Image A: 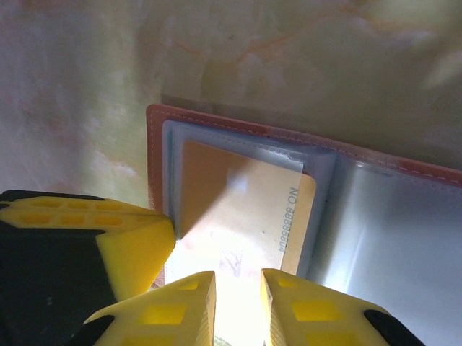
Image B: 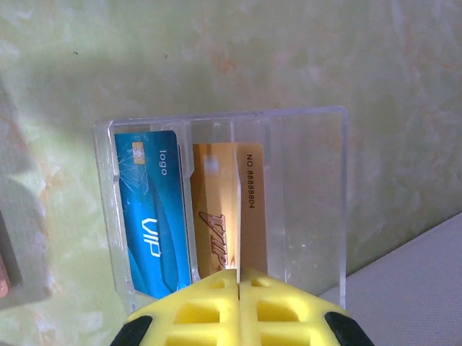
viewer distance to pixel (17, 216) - 158 millimeters.
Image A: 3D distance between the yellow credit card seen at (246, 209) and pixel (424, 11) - 78 millimeters.
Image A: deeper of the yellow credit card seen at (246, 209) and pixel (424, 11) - The yellow credit card seen at (246, 209).
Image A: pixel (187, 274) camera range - 133 millimeters.
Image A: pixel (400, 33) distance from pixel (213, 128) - 67 millimeters.
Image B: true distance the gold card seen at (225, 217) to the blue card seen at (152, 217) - 39 millimeters.
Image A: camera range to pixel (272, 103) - 101 millimeters.
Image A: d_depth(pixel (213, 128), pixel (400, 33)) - 33 millimeters.
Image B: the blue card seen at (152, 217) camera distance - 141 millimeters.
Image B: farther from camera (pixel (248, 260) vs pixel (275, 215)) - Pixel (275, 215).
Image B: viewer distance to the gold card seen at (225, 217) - 126 millimeters.
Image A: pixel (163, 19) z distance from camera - 115 millimeters.
